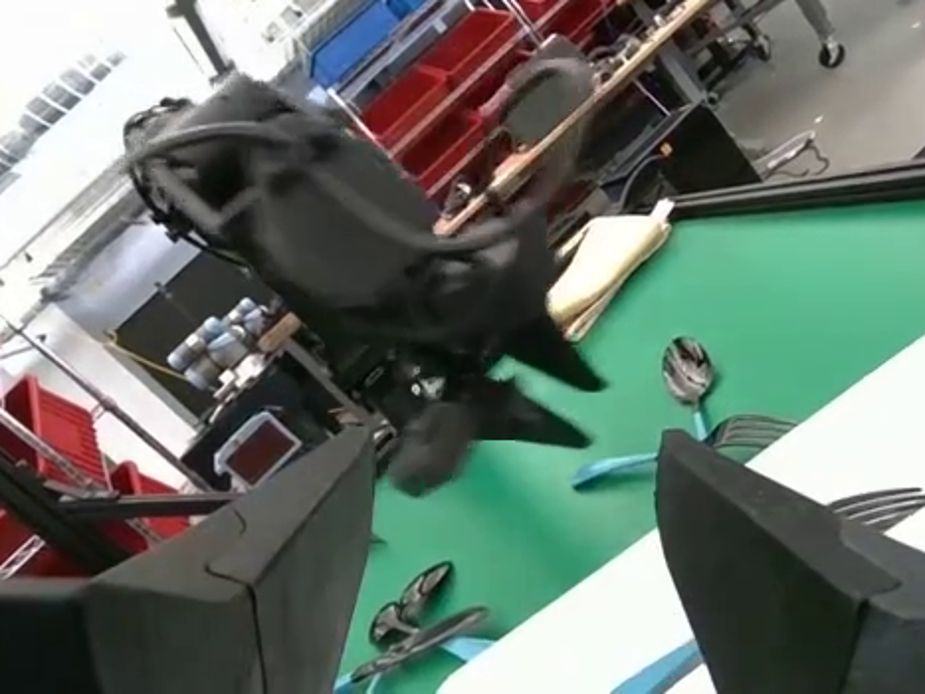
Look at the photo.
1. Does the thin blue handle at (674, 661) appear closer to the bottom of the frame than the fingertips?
Yes.
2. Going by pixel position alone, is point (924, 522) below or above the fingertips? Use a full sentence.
In the picture, point (924, 522) is below the fingertips.
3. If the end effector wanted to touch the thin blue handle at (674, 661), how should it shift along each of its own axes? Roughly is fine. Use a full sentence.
It's 82 mm to the right, 164 mm down and 107 mm forward.
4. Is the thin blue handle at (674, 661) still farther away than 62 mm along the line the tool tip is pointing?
Yes.
